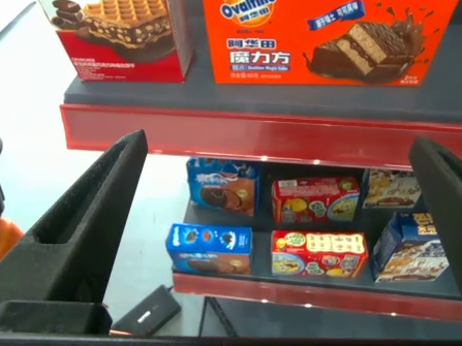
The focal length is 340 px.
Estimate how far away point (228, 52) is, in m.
0.249
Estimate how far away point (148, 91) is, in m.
0.256
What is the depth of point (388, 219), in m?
0.583
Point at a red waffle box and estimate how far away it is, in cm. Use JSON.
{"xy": [114, 13], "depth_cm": 21.7}
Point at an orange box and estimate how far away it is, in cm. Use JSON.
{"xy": [341, 30], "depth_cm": 22.5}
